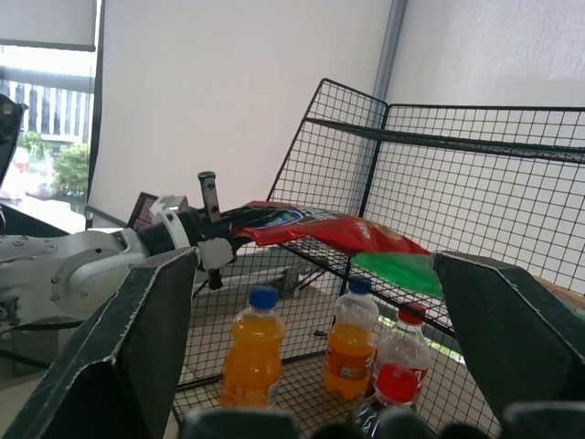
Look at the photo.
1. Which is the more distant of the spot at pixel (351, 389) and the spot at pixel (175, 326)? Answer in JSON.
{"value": "spot at pixel (351, 389)"}
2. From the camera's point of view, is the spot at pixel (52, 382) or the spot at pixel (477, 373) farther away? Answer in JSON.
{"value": "spot at pixel (477, 373)"}
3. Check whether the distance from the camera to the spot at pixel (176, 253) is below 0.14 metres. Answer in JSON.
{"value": true}
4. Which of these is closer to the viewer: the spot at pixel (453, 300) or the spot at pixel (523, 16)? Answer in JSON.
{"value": "spot at pixel (453, 300)"}
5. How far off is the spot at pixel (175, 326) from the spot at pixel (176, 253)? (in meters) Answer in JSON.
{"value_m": 0.020}
